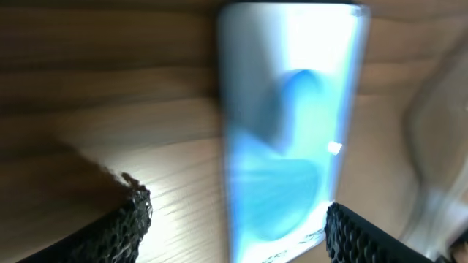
Query: In this image, is the phone less than 5.7 cm from the tips of the fingers? Answer yes or no.
Result: No.
